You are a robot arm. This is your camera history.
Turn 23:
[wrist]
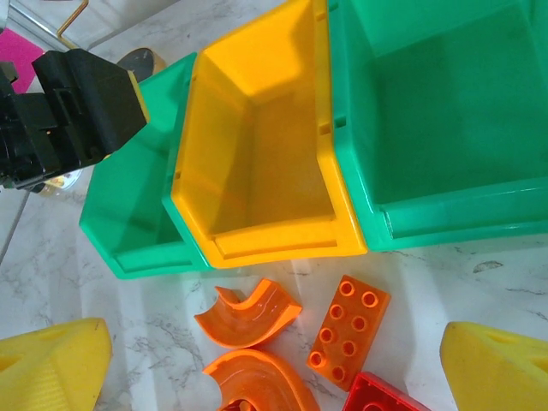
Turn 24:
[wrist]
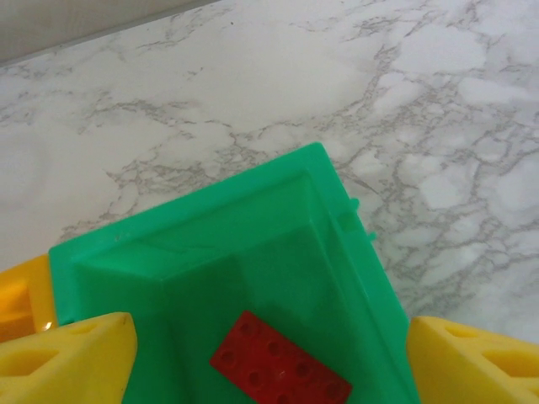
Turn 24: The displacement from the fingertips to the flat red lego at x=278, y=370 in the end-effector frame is 0 cm right, 7 cm down and 5 cm forward.
